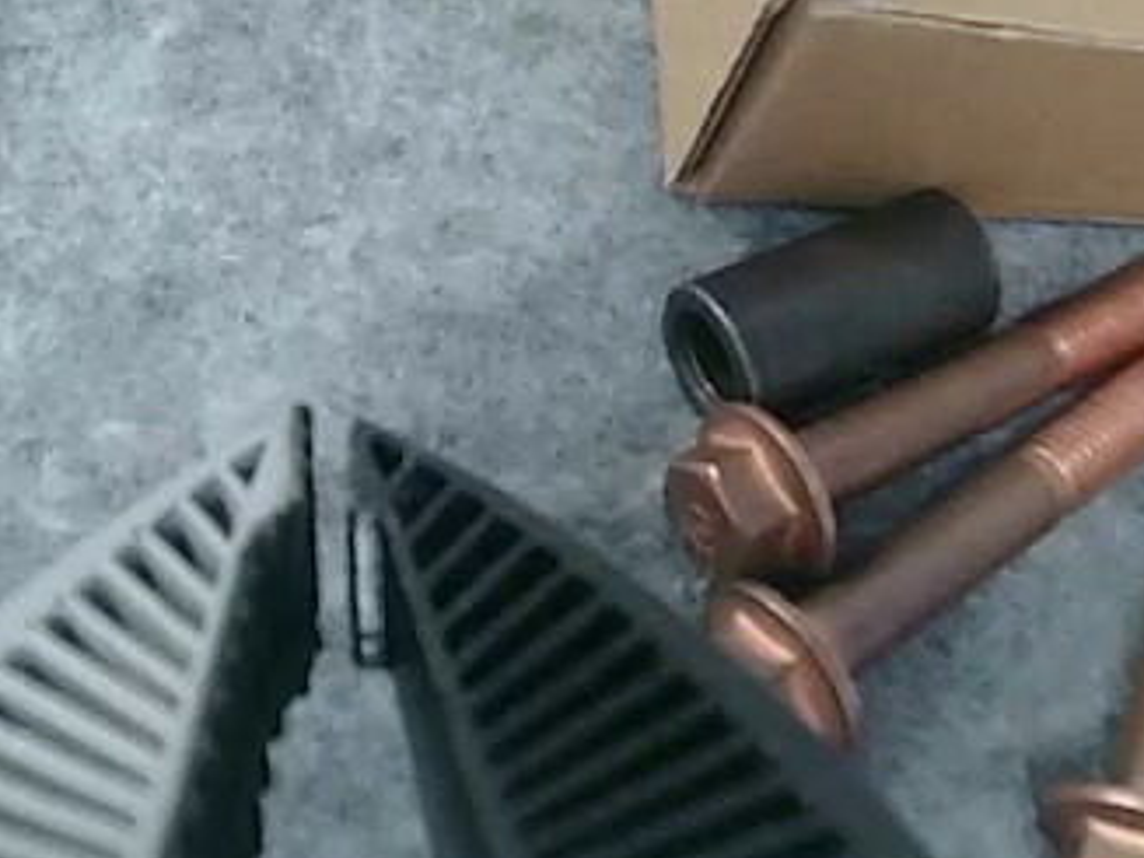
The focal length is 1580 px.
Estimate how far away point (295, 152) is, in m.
0.18
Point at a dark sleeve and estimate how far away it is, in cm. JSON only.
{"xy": [830, 302], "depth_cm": 17.1}
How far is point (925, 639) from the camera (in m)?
0.17
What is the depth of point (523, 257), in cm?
18.3
